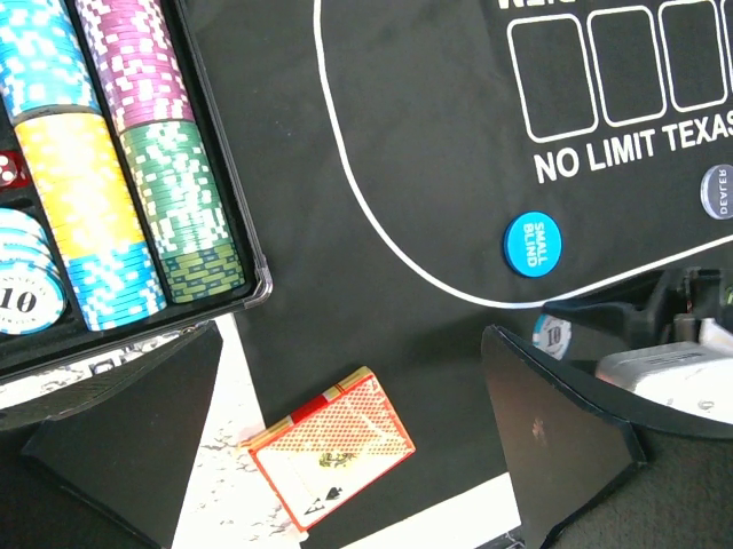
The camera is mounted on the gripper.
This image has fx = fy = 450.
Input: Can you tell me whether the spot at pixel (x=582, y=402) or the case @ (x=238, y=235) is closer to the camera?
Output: Should be the spot at pixel (x=582, y=402).
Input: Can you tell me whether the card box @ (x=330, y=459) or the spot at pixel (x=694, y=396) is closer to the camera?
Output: Should be the spot at pixel (x=694, y=396).
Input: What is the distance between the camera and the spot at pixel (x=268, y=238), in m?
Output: Roughly 0.289m.
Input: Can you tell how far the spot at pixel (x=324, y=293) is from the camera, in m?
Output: Roughly 0.302m.
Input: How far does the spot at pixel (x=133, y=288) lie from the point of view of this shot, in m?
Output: Approximately 0.227m.
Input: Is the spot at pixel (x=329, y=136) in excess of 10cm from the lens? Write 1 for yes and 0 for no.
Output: 1
